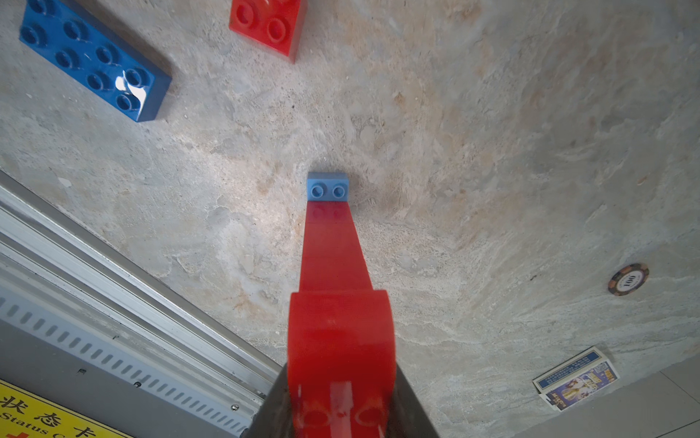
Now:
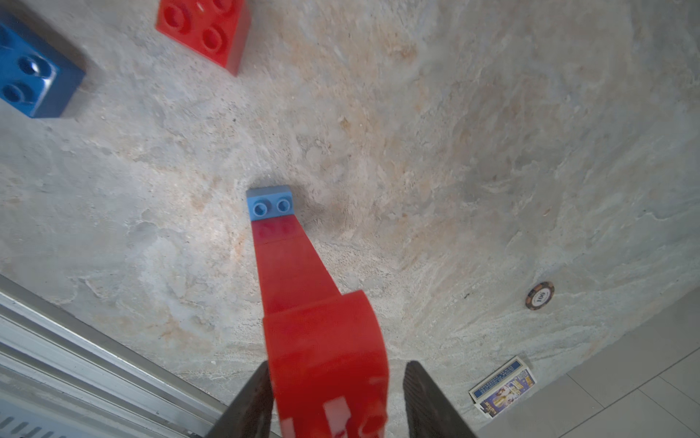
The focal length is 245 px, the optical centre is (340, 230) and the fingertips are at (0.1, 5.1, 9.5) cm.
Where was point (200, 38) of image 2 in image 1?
[266, 31]
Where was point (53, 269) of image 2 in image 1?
[154, 248]
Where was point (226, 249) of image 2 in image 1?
[287, 230]
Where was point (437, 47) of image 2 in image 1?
out of view
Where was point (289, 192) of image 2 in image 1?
[345, 177]
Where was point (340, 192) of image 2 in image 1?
[394, 170]
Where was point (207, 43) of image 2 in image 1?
[272, 34]
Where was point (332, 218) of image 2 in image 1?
[386, 197]
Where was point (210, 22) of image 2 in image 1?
[274, 13]
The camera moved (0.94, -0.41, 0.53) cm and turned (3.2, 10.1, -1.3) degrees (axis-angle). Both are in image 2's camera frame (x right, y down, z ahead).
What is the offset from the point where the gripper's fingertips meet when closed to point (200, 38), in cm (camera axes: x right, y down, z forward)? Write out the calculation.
Match in image 1: (266, 31)
Lens distortion: small
With the camera's turn undone = (266, 31) rotated by (-3.2, -10.1, 1.3) degrees = (225, 38)
Disparity in x = 225 - 200 = 25 px
Pixels from centre = 225 - 340 = -115 px
Depth = (focal length * move right - pixels from centre * move ahead) / disparity = (245 * 0.94 - (-115) * 0.53) / 25 = (230.3 - (-60.95)) / 25 = 291.25 / 25 = 11.7 cm
Right of the camera: about -6.7 cm
Down from the camera: about -8.5 cm
Offset = (right, down, depth) - fingertips = (-6.7, -8.5, 11.7) - (0.1, 5.1, 9.5) = (-6.8, -13.6, 2.2) cm
Between the fingers? no
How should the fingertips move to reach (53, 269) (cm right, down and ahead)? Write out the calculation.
Match in image 1: (154, 248)
Lens distortion: small, but non-square pixels can throw off triangulation
Depth by eye: about 18.0 cm
Right of the camera: about -21.1 cm
Down from the camera: about 2.6 cm
Offset = (right, down, depth) - fingertips = (-21.1, 2.6, 18.0) - (0.1, 5.1, 9.5) = (-21.2, -2.5, 8.5) cm
Between the fingers? no
